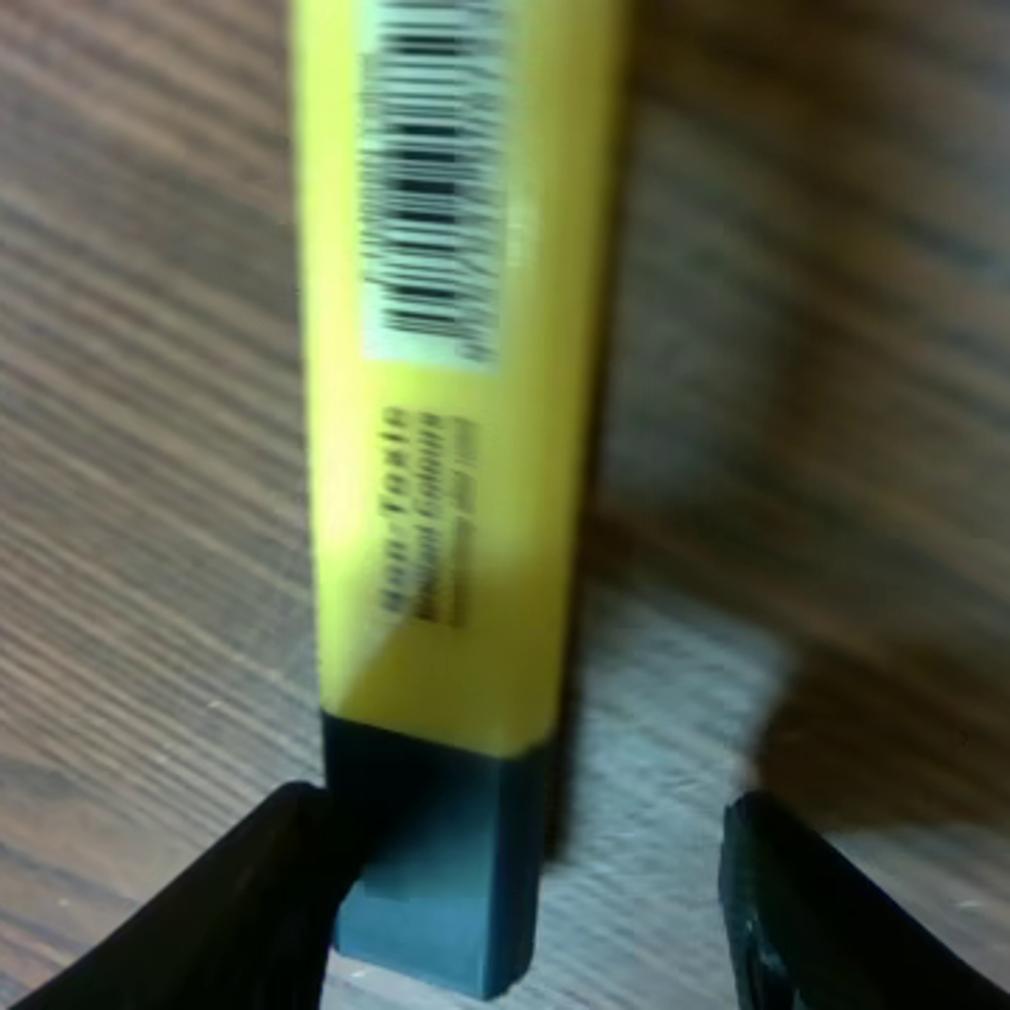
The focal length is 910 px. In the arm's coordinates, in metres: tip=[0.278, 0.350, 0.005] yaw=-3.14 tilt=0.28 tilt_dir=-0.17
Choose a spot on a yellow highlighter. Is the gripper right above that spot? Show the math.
Yellow highlighter: at (453, 88)
Going straight down, the gripper lands at: (534, 835)
Gap right in the image ≈ -0.006 m
Gap up in the image ≈ 0.071 m
Image right, in the arm's axes = (cos(yaw), sin(yaw)) = (cos(-3.14), sin(-3.14)) = (-1.000, -0.002)
Image up, in the arm's axes = (-sin(yaw), cos(yaw)) = (0.002, -1.000)
Move = gap right × image right + gap up × image up = -0.006 × (-1.000, -0.002) + 0.071 × (0.002, -1.000) = (0.006, -0.071) m
Target = tip + move = (0.278, 0.350) + (0.006, -0.071) = (0.284, 0.279) m
Distance to move = √(0.006² + (-0.071)²) = 0.071 m
Lined up (within 0.02 m)? 0.071 ≥ 0.02, so no
